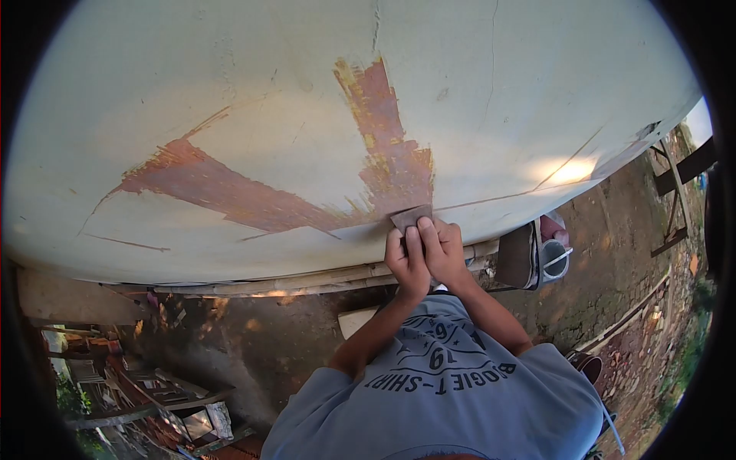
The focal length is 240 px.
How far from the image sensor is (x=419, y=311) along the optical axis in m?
0.522

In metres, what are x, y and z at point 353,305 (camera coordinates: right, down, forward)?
(-0.101, 0.647, 1.784)

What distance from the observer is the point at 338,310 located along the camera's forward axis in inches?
68.76

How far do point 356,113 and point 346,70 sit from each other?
33mm

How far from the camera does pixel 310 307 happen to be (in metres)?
1.749

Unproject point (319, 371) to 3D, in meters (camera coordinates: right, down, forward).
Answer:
(-0.086, 0.270, 0.365)

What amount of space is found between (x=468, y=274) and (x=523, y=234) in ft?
2.034

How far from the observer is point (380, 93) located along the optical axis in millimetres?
106

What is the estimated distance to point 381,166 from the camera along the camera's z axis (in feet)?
0.615

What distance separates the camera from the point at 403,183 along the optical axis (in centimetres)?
23.0

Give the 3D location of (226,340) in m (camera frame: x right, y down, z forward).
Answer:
(-1.382, 1.148, 1.820)

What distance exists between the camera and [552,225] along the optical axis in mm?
1030

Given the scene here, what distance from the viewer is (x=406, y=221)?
327 millimetres

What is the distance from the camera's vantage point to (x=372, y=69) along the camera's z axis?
8.9 cm

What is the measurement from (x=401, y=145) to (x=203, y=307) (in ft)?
8.867
